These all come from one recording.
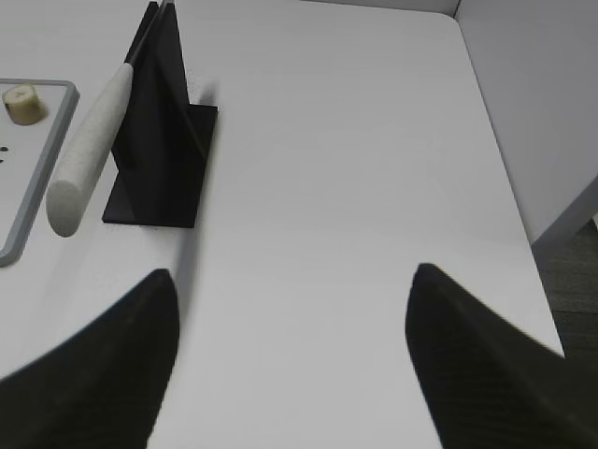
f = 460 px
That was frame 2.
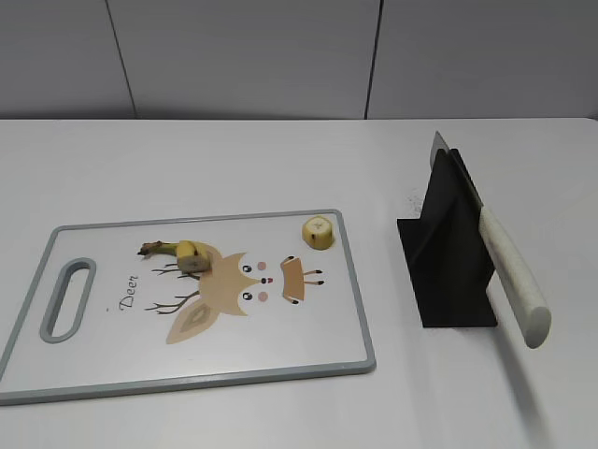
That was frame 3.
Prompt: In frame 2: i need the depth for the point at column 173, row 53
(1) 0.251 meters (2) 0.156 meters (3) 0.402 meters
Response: 3

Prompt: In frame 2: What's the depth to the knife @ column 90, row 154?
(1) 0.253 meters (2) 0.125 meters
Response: 1

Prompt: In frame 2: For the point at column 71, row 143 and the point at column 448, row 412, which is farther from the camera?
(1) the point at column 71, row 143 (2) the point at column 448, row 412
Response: 1

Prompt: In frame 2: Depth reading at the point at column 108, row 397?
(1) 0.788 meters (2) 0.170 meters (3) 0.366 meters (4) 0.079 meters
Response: 4

